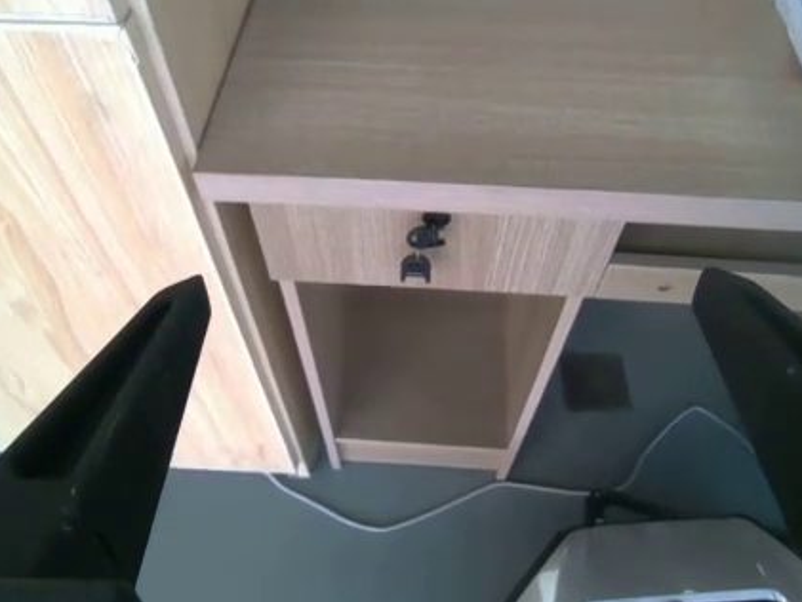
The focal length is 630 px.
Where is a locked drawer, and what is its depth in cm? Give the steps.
Location: (524, 254)
Endpoints: (260, 241), (606, 259)
Apparent span = sqrt((606 - 260)^2 + (259 - 241)^2) = 346 px
Actual span: about 28.4 cm
Depth = focal length * actual span / apparent span = 630 * 28.4 / 346 = 51.7 cm
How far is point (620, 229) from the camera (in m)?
0.479
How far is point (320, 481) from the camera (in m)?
1.047
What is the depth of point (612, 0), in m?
0.552
